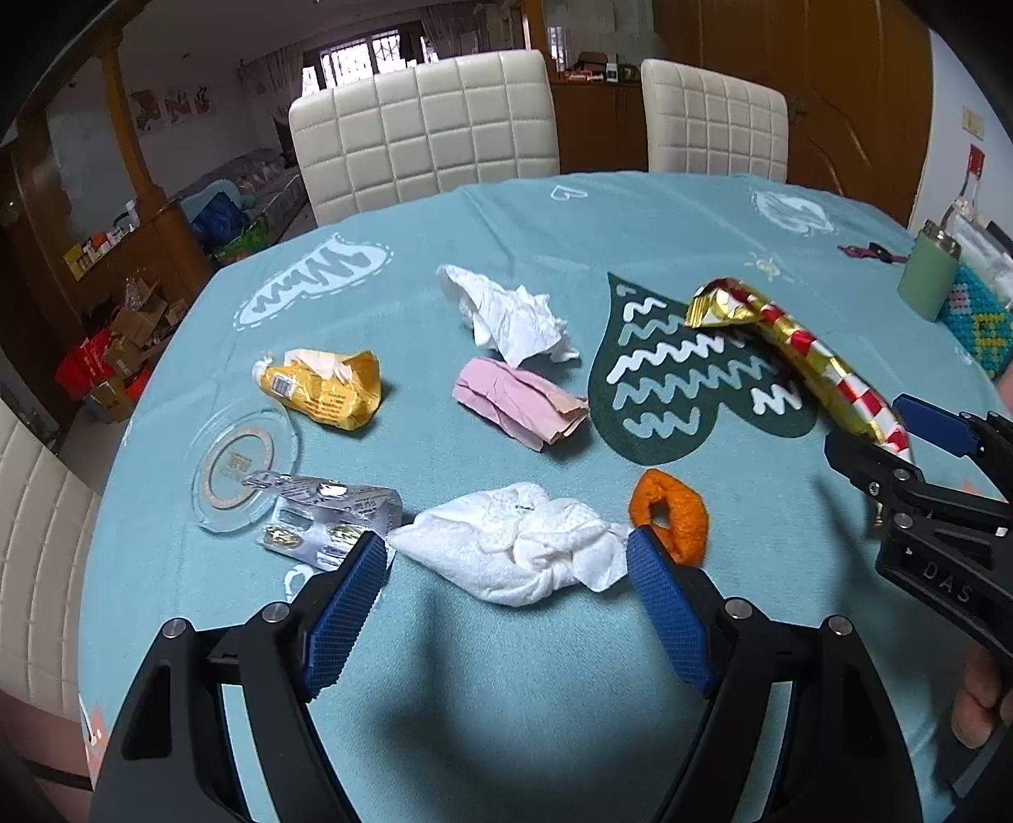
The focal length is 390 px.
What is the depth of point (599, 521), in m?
0.124
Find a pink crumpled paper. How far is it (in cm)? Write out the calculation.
Location: (520, 406)
Edge pixels: (503, 430), (535, 373)
Size in pixels = √((535 - 503)² + (430 - 373)²) = 65 px
True size ≈ 3.0 cm
Depth = focal length × true size / size in pixels = 390 × 3.0 / 65 = 18.0 cm
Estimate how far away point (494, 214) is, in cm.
35.2
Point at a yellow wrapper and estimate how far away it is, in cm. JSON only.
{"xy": [323, 387], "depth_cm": 19.2}
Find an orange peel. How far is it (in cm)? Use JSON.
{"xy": [672, 513], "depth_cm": 12.4}
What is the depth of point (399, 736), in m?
0.105
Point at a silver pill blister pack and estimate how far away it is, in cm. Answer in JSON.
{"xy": [330, 520], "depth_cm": 16.0}
